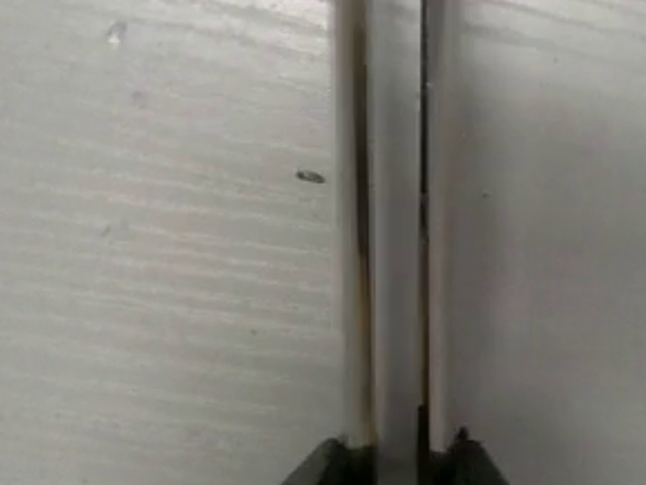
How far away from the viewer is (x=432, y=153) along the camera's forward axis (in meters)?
0.135

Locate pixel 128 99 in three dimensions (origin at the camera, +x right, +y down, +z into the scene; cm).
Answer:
(-2.9, -2.1, 14.1)

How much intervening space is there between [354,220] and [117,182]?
3.7 centimetres

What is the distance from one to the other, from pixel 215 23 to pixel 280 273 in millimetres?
38

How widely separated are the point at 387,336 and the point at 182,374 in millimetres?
34

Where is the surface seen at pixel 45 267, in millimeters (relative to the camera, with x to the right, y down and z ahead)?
(-44, 4, 147)

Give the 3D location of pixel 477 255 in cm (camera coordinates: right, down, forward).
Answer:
(2.4, 0.2, 13.7)

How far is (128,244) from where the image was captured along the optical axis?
0.144 m

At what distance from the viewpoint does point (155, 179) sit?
5.59 inches

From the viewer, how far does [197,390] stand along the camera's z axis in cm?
14.7

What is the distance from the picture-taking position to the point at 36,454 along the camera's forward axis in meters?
0.153

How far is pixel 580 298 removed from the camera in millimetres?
136

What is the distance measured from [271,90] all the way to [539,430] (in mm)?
69

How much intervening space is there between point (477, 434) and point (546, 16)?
66 mm

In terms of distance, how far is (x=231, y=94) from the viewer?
0.138 metres

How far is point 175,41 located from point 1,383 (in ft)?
0.207

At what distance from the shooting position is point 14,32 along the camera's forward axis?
0.463 feet

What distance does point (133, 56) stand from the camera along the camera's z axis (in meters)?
0.139
